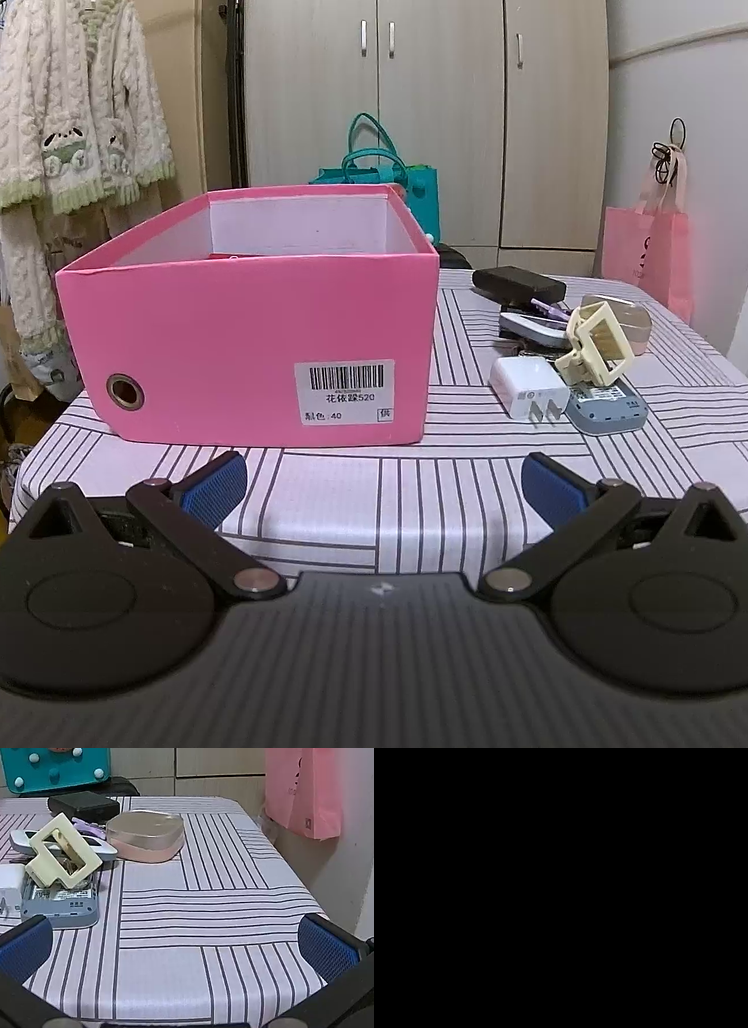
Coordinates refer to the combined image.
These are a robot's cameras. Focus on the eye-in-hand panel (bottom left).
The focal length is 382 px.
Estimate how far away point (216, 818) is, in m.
0.490
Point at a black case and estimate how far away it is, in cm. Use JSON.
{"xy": [83, 804], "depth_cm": 43.9}
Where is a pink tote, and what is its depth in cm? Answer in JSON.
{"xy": [304, 791], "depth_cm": 93.6}
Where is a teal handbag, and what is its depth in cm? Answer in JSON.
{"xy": [53, 755], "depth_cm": 102.1}
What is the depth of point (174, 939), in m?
0.256
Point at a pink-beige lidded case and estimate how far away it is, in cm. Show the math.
Position in the image: (145, 837)
Edges: (105, 836), (184, 836)
Size in the image = 184 − 105 = 79 px
Actual size ≈ 7.9 cm
Depth = focal length × actual size / size in the image = 382 × 7.9 / 79 = 38.2 cm
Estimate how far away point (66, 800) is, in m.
0.459
